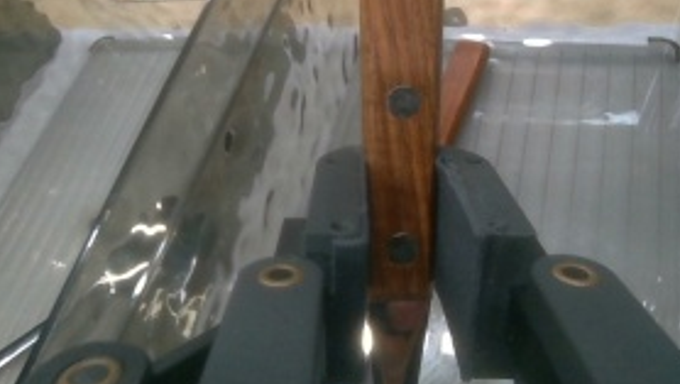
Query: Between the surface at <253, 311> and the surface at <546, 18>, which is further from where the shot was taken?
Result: The surface at <546, 18>
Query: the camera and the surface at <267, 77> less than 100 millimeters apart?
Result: No
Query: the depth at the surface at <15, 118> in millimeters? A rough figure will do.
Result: Around 301 millimeters
